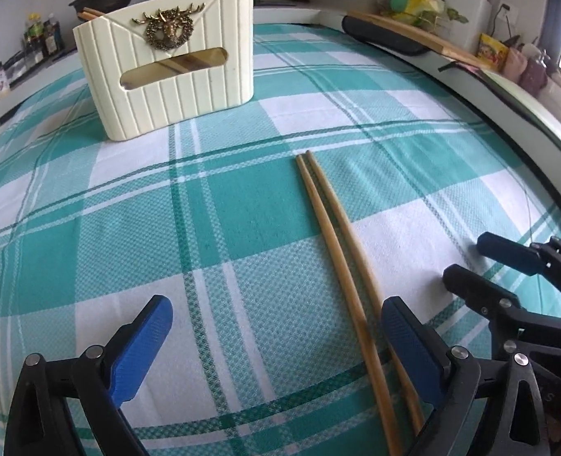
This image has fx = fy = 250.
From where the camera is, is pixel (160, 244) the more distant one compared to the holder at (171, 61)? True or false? False
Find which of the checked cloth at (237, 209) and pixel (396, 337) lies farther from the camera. Between the checked cloth at (237, 209) and pixel (396, 337), the more distant from the lens is the checked cloth at (237, 209).
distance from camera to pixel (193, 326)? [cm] Pixel (193, 326) has a depth from the camera of 11.2 cm.
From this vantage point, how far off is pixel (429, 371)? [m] From the viewpoint of this photo, pixel (429, 371) is 0.063 m away.
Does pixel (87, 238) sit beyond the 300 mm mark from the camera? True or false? False
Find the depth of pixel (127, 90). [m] The depth of pixel (127, 90) is 0.164 m.
